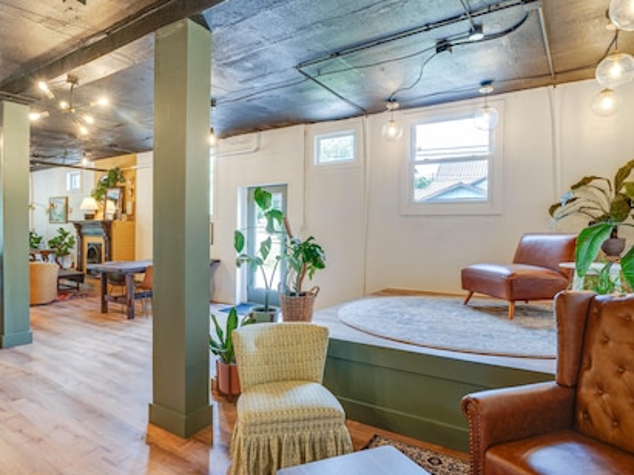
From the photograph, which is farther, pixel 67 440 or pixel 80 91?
pixel 80 91

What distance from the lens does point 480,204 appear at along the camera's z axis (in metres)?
5.06

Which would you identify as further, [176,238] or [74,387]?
[74,387]

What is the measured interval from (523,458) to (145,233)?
305 inches

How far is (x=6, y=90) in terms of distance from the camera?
395 centimetres

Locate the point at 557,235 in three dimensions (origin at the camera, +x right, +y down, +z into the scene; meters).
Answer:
(2.30, -0.03, 4.22)

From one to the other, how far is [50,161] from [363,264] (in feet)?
25.3

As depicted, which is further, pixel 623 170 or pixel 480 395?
pixel 623 170

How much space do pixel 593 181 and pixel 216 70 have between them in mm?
4014

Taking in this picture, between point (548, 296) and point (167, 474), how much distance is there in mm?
3319

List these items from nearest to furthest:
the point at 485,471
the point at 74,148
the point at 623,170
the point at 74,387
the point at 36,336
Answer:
the point at 485,471 < the point at 74,387 < the point at 623,170 < the point at 36,336 < the point at 74,148

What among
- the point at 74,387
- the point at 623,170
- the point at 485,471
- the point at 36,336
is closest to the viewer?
the point at 485,471

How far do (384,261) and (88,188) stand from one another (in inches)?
289

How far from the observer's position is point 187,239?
2.52 meters

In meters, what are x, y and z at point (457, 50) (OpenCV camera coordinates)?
(1.20, -1.65, 3.68)

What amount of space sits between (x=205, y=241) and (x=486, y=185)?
3.70 m

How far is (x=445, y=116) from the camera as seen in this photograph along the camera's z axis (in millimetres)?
5191

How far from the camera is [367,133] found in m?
5.66

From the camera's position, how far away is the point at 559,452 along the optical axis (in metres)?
1.72

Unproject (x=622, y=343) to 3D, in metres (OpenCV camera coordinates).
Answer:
(1.32, 0.46, 1.94)

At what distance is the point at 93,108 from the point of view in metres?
4.94

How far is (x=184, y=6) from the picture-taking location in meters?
2.54

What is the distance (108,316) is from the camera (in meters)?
5.68
